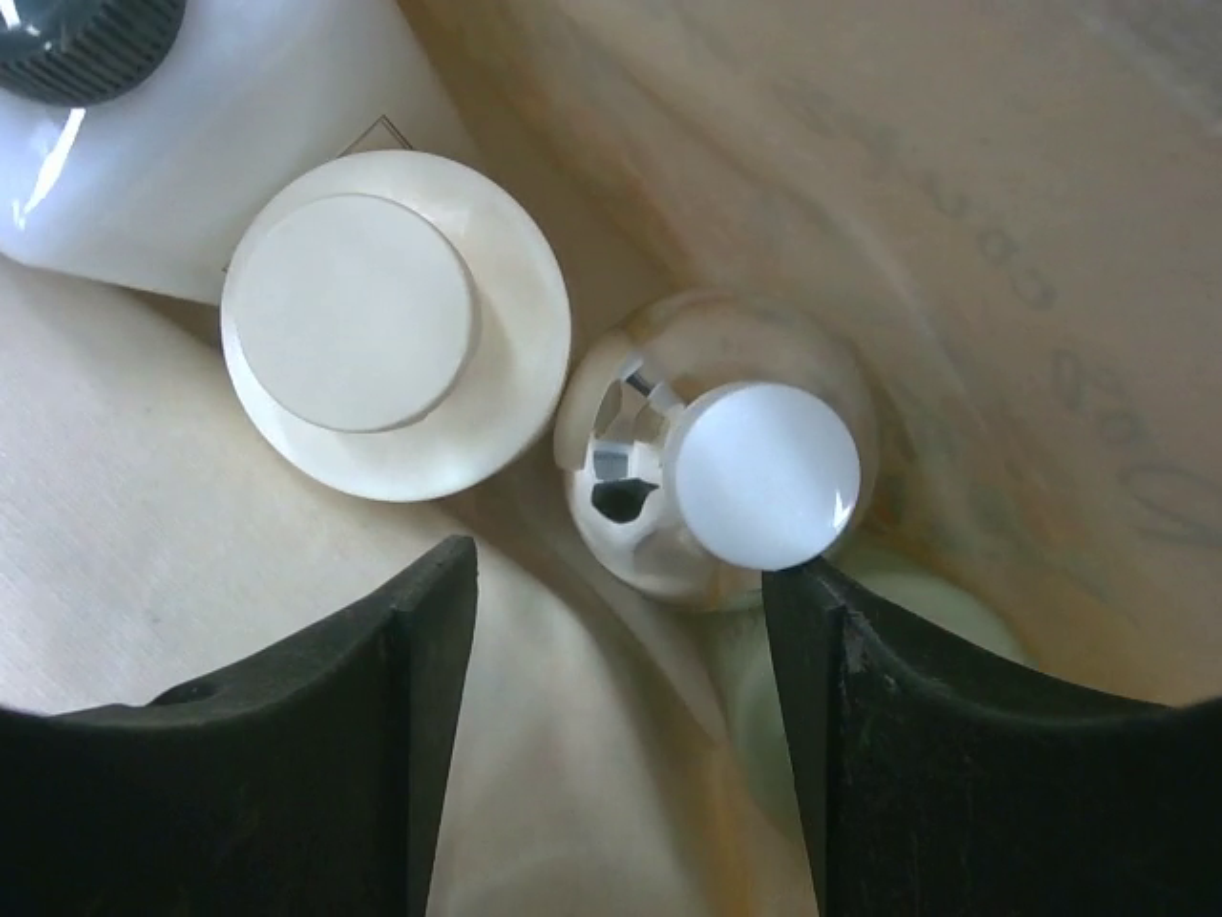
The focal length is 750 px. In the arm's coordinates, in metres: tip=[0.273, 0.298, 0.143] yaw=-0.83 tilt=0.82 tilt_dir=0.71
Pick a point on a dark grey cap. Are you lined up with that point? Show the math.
Dark grey cap: pixel (86, 39)
Going straight down, the gripper lands at: (616, 541)
Error right in the image: about -0.069 m
Error up in the image: about 0.075 m
Image right, in the arm's axes = (cos(yaw), sin(yaw)) = (cos(-0.83), sin(-0.83)) = (0.675, -0.738)
Image up, in the arm's axes = (-sin(yaw), cos(yaw)) = (0.738, 0.675)
Move = error right * image right + error up * image up = -0.069 * (0.675, -0.738) + 0.075 * (0.738, 0.675) = (0.009, 0.102) m
Goal = tip + move = (0.273, 0.298) + (0.009, 0.102) = (0.282, 0.400) m
Length of the move = sqrt(0.009^2 + 0.102^2) = 0.102 m
Lined up (within 0.02 m)? 0.102 >= 0.02, so no
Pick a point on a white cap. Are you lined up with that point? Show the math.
White cap: pixel (764, 469)
Going straight down, the gripper lands at: (616, 541)
Error right in the image: about 0.022 m
Error up in the image: about 0.018 m
Image right, in the arm's axes = (cos(yaw), sin(yaw)) = (cos(-0.83), sin(-0.83)) = (0.675, -0.738)
Image up, in the arm's axes = (-sin(yaw), cos(yaw)) = (0.738, 0.675)
Move = error right * image right + error up * image up = 0.022 * (0.675, -0.738) + 0.018 * (0.738, 0.675) = (0.028, -0.004) m
Goal = tip + move = (0.273, 0.298) + (0.028, -0.004) = (0.301, 0.294) m
Length of the move = sqrt(0.028^2 + (-0.004)^2) = 0.028 m
Lined up (within 0.02 m)? 0.028 >= 0.02, so no
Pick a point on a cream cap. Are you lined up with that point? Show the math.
Cream cap: pixel (392, 325)
Going straight down, the gripper lands at: (616, 541)
Error right in the image: about -0.037 m
Error up in the image: about 0.041 m
Image right, in the arm's axes = (cos(yaw), sin(yaw)) = (cos(-0.83), sin(-0.83)) = (0.675, -0.738)
Image up, in the arm's axes = (-sin(yaw), cos(yaw)) = (0.738, 0.675)
Move = error right * image right + error up * image up = -0.037 * (0.675, -0.738) + 0.041 * (0.738, 0.675) = (0.005, 0.055) m
Goal = tip + move = (0.273, 0.298) + (0.005, 0.055) = (0.278, 0.353) m
Length of the move = sqrt(0.005^2 + 0.055^2) = 0.055 m
Lined up (within 0.02 m)? 0.055 >= 0.02, so no
